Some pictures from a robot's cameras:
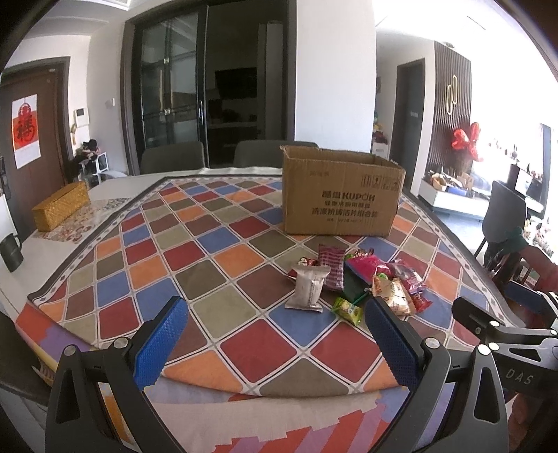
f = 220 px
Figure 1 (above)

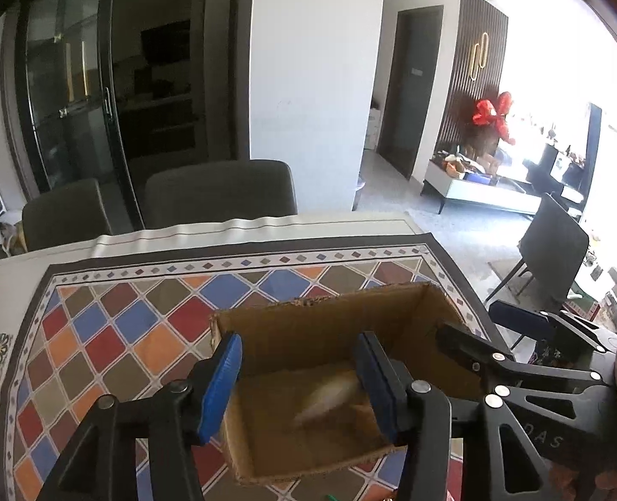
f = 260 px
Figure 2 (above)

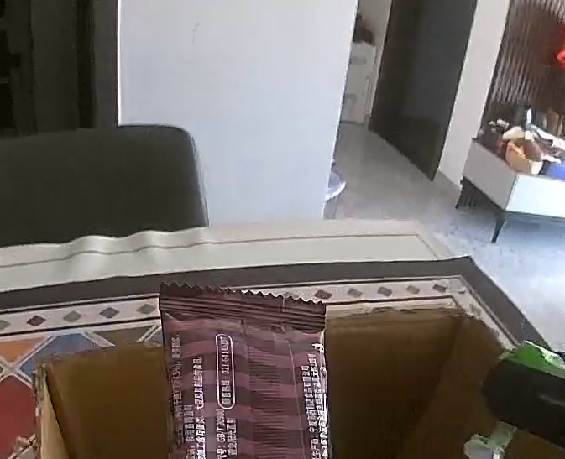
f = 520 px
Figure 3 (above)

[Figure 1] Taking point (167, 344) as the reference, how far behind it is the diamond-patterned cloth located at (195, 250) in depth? approx. 11.7 inches
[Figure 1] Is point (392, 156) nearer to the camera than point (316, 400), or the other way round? point (316, 400)
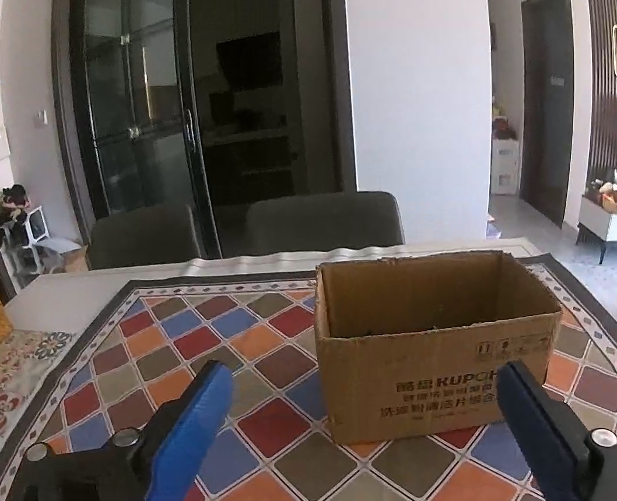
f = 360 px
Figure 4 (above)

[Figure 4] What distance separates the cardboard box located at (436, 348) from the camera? approx. 10.9 inches
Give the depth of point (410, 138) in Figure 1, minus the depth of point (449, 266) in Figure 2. 80.3 inches
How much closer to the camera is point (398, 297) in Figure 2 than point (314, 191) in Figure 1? 4.1 inches
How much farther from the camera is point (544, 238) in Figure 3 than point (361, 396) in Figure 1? 92.0 inches
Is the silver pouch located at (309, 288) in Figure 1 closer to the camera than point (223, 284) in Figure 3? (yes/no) yes
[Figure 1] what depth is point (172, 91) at approx. 53.5 inches
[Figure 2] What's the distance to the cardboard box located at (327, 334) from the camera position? approx. 10.6 inches
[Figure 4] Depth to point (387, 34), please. approx. 47.8 inches
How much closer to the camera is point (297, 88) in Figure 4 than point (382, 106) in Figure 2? 54.4 inches
